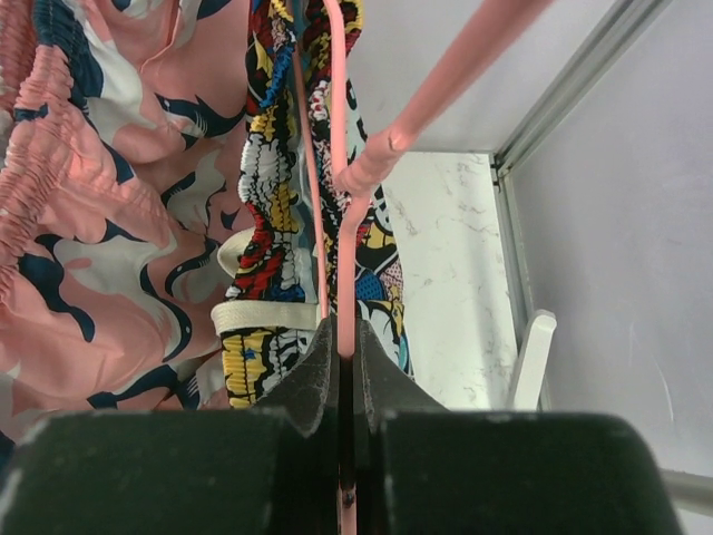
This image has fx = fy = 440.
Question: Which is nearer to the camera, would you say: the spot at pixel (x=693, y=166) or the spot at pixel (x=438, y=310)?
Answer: The spot at pixel (x=693, y=166).

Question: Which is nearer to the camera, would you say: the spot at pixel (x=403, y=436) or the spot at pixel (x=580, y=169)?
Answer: The spot at pixel (x=403, y=436).

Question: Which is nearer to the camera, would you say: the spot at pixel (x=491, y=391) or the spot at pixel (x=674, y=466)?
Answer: The spot at pixel (x=674, y=466).

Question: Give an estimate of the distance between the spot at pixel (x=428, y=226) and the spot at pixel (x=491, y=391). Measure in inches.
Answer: About 9.2 inches.

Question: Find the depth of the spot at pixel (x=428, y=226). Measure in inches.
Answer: About 24.1 inches.

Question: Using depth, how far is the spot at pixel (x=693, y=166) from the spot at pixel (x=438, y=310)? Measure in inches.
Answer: About 12.2 inches.

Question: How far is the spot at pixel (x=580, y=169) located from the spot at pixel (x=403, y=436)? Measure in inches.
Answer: About 22.4 inches.

